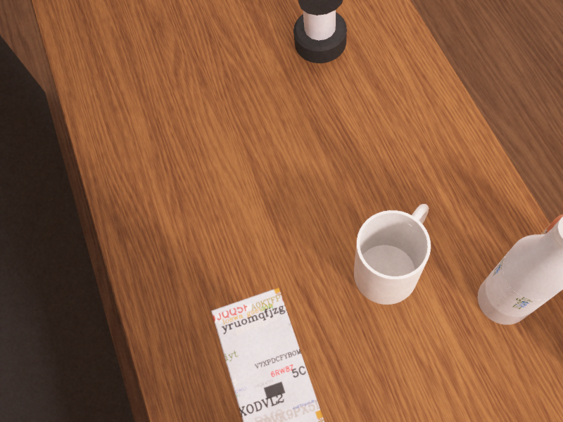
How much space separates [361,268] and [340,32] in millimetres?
358

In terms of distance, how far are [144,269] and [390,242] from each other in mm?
307

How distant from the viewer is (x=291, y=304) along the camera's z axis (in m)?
0.720

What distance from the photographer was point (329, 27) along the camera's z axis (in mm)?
807

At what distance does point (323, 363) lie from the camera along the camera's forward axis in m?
0.691

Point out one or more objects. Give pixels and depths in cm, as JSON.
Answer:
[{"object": "mug", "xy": [391, 254], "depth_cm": 73.0}]

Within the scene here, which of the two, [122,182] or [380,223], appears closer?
[380,223]

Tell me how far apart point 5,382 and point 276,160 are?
479 millimetres

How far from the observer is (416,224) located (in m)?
0.637

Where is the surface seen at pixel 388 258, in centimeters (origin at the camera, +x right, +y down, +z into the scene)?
(13.0, 5.8, 72.8)

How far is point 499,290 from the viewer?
62.2 centimetres

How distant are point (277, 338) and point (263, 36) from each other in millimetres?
560

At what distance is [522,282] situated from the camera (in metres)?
0.566

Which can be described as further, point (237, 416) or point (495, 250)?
point (495, 250)

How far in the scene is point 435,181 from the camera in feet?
2.516

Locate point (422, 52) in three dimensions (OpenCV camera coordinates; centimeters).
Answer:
(19.9, -22.4, 84.4)

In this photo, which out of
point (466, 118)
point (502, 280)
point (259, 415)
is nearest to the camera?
point (259, 415)

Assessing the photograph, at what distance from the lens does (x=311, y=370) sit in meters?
0.689
